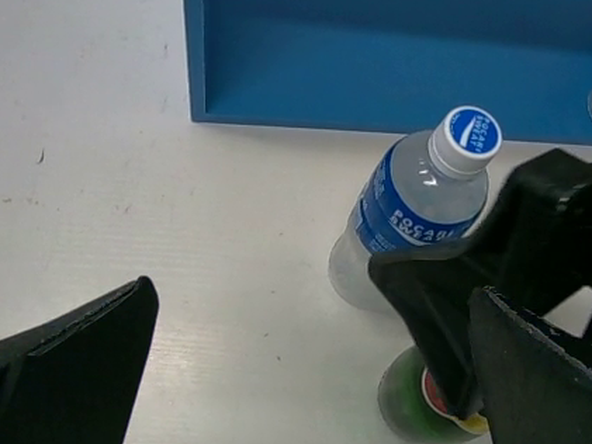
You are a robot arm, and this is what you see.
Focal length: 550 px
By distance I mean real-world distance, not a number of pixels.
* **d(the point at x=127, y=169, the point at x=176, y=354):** 6 inches
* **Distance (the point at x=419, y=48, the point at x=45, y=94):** 13 inches
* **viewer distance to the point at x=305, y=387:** 16 inches
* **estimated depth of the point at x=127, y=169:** 18 inches
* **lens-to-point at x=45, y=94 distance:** 18 inches
